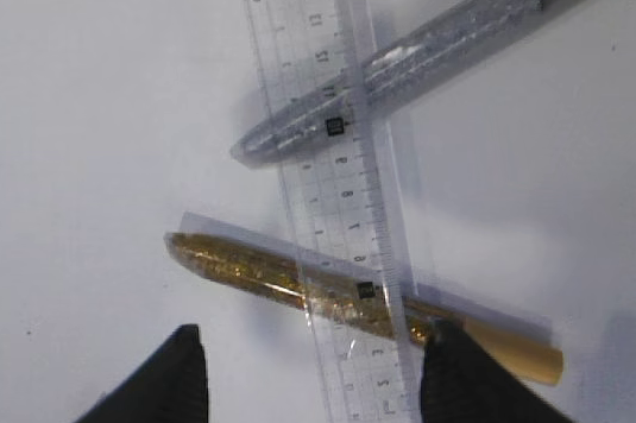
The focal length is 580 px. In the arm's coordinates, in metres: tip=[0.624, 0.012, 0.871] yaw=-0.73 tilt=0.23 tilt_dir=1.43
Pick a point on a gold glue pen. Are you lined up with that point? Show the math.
Gold glue pen: pixel (257, 272)
Going straight down, the gripper lands at: (336, 246)
Gap right in the image ≈ -0.024 m
Gap up in the image ≈ -0.007 m
Image right, in the arm's axes = (cos(yaw), sin(yaw)) = (cos(-0.73), sin(-0.73)) = (0.745, -0.667)
Image up, in the arm's axes = (-sin(yaw), cos(yaw)) = (0.667, 0.745)
Move = gap right × image right + gap up × image up = -0.024 × (0.745, -0.667) + (-0.007) × (0.667, 0.745) = (-0.023, 0.011) m
Goal = tip + move = (0.624, 0.012) + (-0.023, 0.011) = (0.601, 0.023) m
Distance to move = √((-0.023)² + 0.011²) = 0.025 m
Lined up (within 0.02 m)? 0.025 ≥ 0.02, so no
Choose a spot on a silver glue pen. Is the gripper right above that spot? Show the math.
Silver glue pen: pixel (434, 54)
Going straight down, the gripper lands at: (336, 246)
Gap right in the image ≈ 0.028 m
Gap up in the image ≈ 0.060 m
Image right, in the arm's axes = (cos(yaw), sin(yaw)) = (cos(-0.73), sin(-0.73)) = (0.745, -0.667)
Image up, in the arm's axes = (-sin(yaw), cos(yaw)) = (0.667, 0.745)
Move = gap right × image right + gap up × image up = 0.028 × (0.745, -0.667) + 0.060 × (0.667, 0.745) = (0.061, 0.026) m
Goal = tip + move = (0.624, 0.012) + (0.061, 0.026) = (0.685, 0.038) m
Distance to move = √(0.061² + 0.026²) = 0.066 m
Lined up (within 0.02 m)? 0.066 ≥ 0.02, so no
